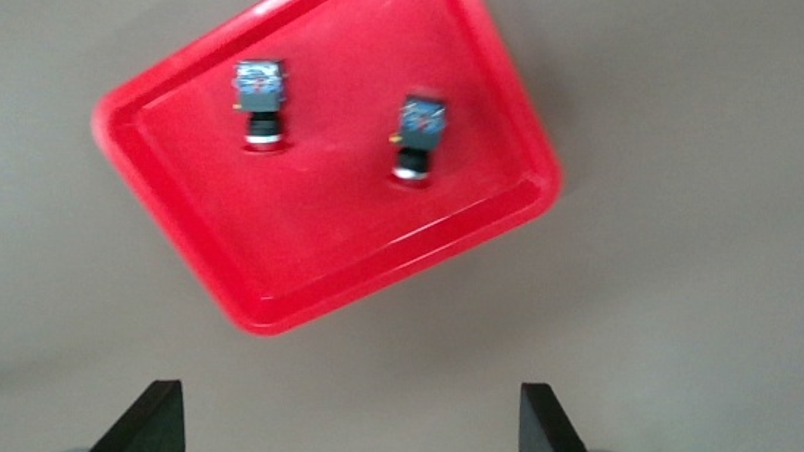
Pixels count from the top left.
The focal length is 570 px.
I want to know how far the red tray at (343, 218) is from the camera. [inches] Tell me briefly.
About 20.8 inches from the camera.

how far is the red tray off the gripper centerline, left or right (inches)? Tell me briefly.
1.3 inches to the left, more or less.

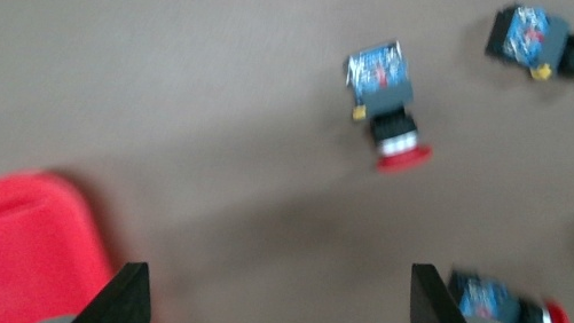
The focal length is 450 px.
I want to know how far the red buttons at (388, 102) is from the camera. [inches] Tell me briefly.
About 11.2 inches from the camera.

how far is the red buttons at (388, 102) off the gripper centerline, left or right (inches)? Tell me briefly.
2.4 inches to the right, more or less.

